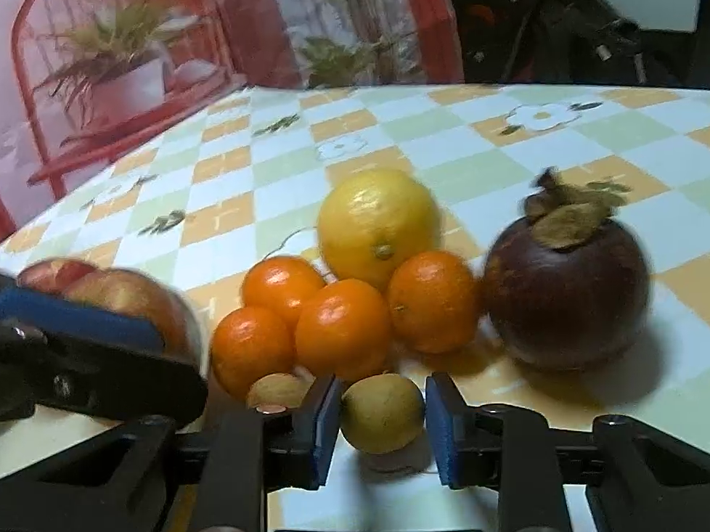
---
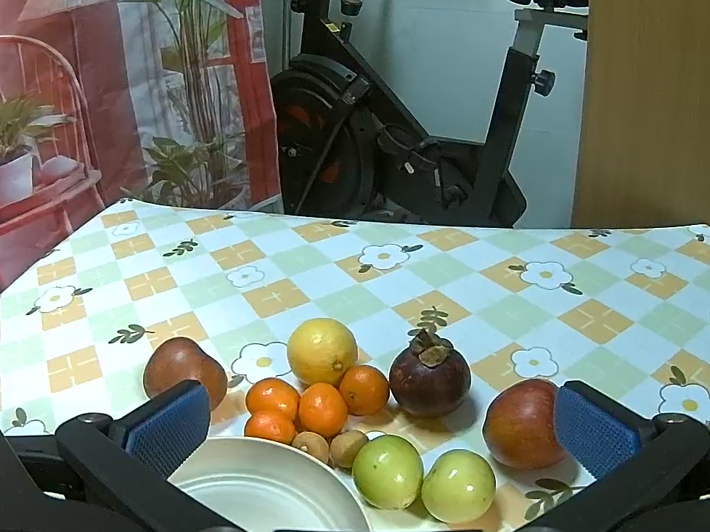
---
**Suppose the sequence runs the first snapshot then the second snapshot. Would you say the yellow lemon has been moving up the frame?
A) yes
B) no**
B

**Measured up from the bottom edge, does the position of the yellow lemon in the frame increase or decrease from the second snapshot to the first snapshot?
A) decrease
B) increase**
B

